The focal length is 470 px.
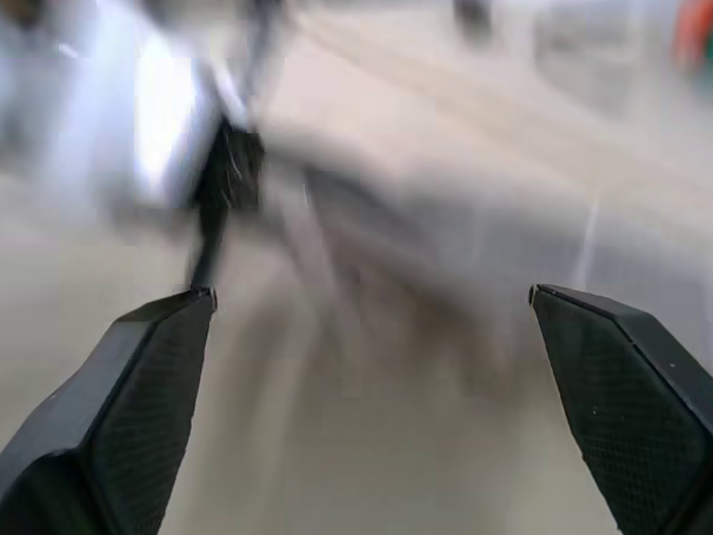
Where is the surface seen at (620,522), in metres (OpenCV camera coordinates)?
(0.040, 0.039, 0.071)

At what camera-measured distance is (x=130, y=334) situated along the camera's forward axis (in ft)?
0.234

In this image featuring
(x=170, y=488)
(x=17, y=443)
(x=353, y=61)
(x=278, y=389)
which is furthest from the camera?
(x=353, y=61)

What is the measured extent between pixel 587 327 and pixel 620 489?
2.5 cm

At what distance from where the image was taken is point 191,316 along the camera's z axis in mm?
88

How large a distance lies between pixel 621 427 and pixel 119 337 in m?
0.078

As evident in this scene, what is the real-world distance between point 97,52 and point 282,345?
0.350 ft

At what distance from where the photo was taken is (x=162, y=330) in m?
0.074

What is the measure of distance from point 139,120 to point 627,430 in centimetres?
11.4

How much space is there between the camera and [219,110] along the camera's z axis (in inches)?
4.51

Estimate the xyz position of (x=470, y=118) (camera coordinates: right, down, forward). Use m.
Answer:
(0.082, -0.108, 0.337)

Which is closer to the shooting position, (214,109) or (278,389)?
(214,109)

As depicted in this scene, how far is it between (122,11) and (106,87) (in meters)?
0.024

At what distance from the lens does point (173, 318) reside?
0.079 meters

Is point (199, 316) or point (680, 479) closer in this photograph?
point (680, 479)

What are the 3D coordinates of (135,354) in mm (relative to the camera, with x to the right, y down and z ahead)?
(-32, 12, 67)

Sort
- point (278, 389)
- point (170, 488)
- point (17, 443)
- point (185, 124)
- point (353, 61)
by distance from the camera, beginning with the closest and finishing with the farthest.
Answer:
1. point (17, 443)
2. point (170, 488)
3. point (185, 124)
4. point (278, 389)
5. point (353, 61)

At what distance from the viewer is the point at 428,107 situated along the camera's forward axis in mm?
348

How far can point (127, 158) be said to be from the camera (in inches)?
4.10

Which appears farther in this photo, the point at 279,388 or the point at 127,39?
the point at 279,388

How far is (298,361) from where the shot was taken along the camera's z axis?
16.7 centimetres

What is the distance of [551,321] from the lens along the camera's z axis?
0.313ft
